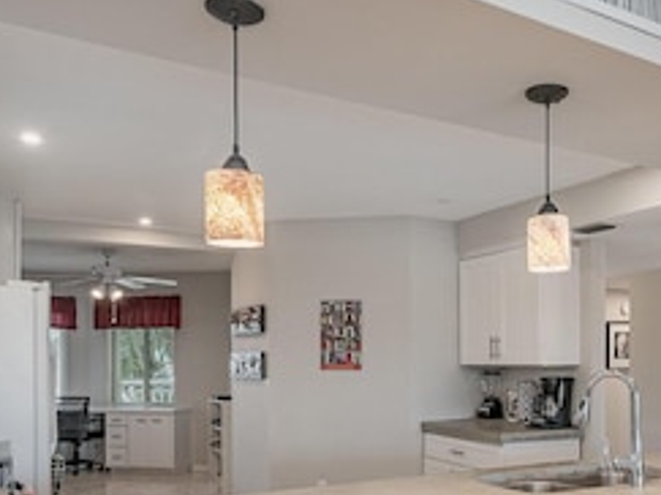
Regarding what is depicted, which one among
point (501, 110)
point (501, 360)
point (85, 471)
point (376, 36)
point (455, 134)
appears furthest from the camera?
point (85, 471)

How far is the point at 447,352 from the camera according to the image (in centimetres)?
562

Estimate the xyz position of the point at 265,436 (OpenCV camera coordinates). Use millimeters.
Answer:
(-496, 1541, 5961)

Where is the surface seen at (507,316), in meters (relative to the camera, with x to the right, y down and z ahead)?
(1.26, 0.49, 5.06)

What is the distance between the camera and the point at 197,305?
9980mm

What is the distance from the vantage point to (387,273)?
5677 millimetres

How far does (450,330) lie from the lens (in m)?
5.67

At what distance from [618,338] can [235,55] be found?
242 inches

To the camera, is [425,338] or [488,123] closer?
[488,123]

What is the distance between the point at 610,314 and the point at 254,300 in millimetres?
3604

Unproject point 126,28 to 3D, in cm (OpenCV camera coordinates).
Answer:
(-46, -50, 198)

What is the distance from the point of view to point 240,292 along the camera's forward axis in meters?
6.52

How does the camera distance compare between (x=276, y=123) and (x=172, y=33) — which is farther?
(x=276, y=123)

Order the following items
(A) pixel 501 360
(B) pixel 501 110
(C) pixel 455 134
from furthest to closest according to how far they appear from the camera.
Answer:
(A) pixel 501 360, (C) pixel 455 134, (B) pixel 501 110

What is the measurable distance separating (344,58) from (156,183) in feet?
10.2

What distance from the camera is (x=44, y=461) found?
376 centimetres

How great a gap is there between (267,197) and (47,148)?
144 centimetres

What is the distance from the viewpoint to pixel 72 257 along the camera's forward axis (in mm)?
8321

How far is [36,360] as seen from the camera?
379cm

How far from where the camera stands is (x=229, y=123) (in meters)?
3.71

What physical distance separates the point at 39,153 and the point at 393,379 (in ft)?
8.89

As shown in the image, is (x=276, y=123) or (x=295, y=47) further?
(x=276, y=123)

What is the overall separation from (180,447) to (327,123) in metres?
6.92
